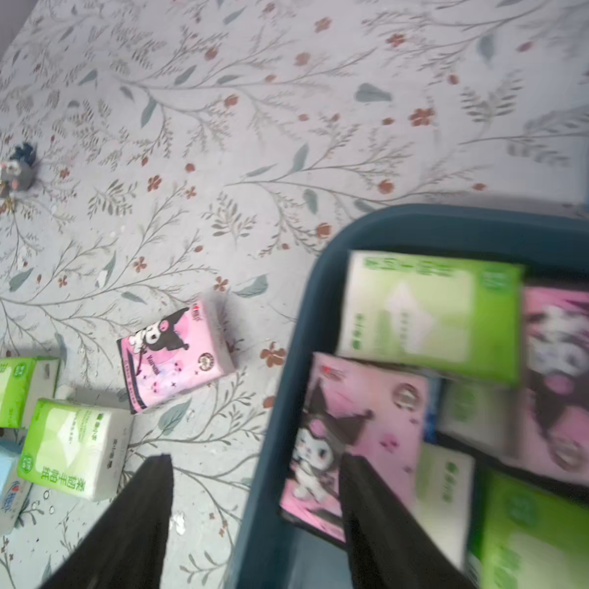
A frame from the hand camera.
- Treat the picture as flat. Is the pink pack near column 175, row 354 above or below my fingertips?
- Above
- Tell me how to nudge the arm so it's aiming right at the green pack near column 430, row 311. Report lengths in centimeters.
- Right by 7.9 cm, up by 1.3 cm
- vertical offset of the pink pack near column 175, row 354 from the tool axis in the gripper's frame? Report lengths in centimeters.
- Down by 4.8 cm
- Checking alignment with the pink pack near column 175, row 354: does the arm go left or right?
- Left
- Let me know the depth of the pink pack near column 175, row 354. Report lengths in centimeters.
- 22.1 cm
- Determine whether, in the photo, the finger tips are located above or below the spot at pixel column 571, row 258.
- Below
